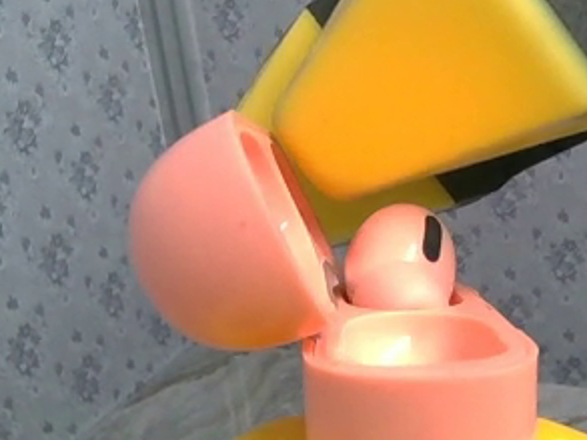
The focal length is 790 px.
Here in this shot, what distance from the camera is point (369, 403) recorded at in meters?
0.061

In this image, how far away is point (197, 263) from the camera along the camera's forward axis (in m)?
0.075

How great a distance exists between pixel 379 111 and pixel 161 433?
72.0cm

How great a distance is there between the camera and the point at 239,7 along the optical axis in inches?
31.09

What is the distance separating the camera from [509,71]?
0.095 metres

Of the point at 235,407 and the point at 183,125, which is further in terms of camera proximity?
the point at 183,125

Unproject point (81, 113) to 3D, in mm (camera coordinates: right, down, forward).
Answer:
(-205, -106, 793)

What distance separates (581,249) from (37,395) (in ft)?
1.765

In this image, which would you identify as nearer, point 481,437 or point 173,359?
point 481,437

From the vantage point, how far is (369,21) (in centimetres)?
9.5

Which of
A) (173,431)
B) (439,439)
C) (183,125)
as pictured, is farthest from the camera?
(183,125)

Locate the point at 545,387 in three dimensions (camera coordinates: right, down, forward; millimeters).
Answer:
(239, 158, 729)

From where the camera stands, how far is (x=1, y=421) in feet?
2.468

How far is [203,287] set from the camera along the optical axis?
7.5 cm

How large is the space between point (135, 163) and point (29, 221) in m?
0.142

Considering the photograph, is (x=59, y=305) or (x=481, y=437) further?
(x=59, y=305)

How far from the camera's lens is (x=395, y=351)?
2.85 inches

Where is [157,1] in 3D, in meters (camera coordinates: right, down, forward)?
(-0.139, -0.226, 0.820)

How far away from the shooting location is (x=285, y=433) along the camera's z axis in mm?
83

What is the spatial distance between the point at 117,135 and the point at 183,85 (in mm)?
85

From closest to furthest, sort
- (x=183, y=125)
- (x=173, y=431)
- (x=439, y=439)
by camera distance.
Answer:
1. (x=439, y=439)
2. (x=173, y=431)
3. (x=183, y=125)

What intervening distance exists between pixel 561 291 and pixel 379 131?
0.720 metres

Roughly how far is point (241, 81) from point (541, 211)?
33.4cm
